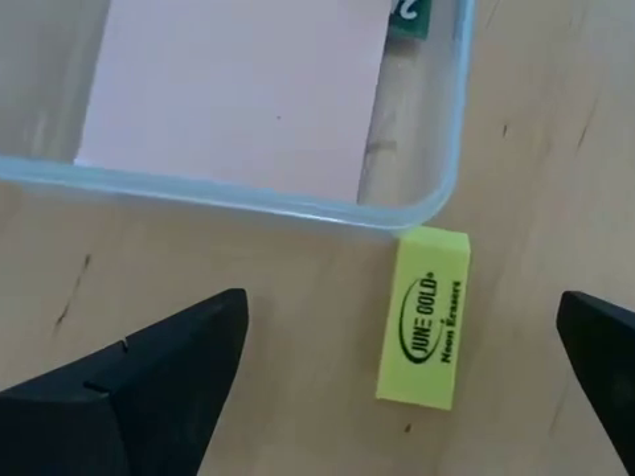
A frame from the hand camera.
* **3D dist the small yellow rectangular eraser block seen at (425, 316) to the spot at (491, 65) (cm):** 8.4
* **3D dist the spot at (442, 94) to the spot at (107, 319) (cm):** 12.0
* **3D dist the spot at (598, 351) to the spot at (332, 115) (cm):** 9.5
